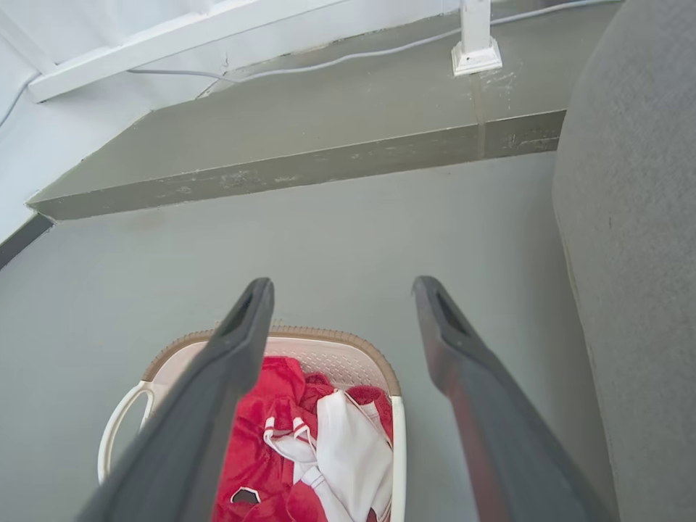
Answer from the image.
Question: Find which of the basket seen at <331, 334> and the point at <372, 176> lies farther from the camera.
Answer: point at <372, 176>

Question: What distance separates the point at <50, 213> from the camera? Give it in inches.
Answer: 32.0

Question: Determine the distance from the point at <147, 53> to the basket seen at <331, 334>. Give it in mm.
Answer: 605

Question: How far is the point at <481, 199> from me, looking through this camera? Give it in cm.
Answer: 52.6

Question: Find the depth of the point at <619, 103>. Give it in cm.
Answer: 23.2

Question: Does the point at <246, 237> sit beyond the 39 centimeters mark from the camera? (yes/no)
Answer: yes

